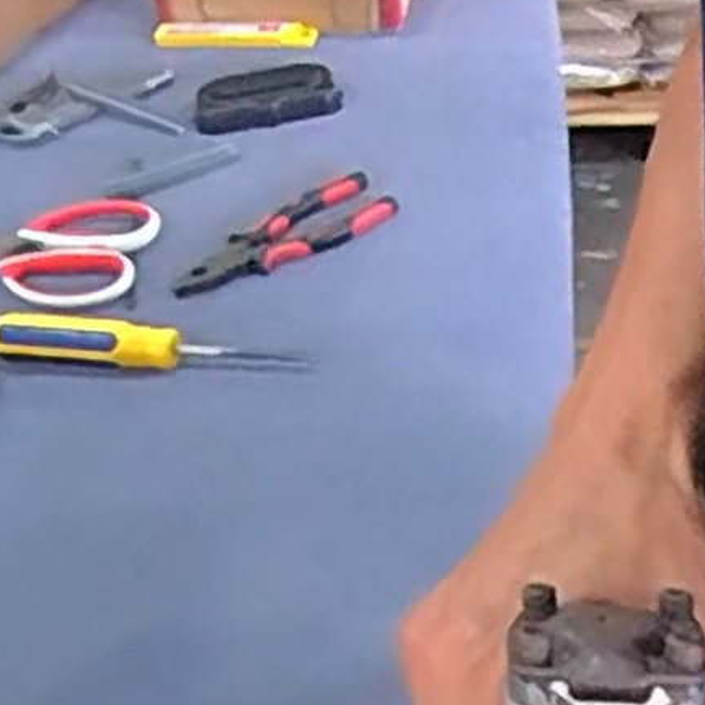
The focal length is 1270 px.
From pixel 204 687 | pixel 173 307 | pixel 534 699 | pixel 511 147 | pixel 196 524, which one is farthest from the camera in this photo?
pixel 511 147

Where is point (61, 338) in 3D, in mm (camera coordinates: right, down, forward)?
(-175, -9, 784)

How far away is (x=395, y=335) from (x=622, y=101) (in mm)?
1388

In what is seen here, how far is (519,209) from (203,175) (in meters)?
0.231

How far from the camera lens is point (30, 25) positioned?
1.082 meters

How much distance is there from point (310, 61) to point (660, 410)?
2.325 feet

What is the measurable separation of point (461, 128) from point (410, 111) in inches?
1.69

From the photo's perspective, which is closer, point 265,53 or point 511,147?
point 511,147

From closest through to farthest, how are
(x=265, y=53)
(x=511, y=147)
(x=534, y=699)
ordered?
(x=534, y=699), (x=511, y=147), (x=265, y=53)

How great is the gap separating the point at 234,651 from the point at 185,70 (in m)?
0.516

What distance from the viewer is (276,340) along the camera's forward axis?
804 millimetres

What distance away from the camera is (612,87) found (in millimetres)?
2056

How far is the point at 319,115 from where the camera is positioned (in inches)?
37.57

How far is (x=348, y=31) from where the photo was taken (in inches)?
40.90

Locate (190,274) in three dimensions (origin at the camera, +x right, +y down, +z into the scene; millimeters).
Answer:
(-105, -51, 835)

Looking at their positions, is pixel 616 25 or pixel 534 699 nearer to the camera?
pixel 534 699

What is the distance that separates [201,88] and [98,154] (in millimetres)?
97

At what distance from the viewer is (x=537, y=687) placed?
264mm

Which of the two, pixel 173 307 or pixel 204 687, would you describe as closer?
pixel 204 687

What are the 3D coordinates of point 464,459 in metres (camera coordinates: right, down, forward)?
(0.064, 0.060, 0.725)

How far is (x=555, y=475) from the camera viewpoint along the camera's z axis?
0.341 meters

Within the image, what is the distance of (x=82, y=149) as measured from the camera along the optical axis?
95.8 centimetres

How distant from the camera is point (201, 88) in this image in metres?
0.985
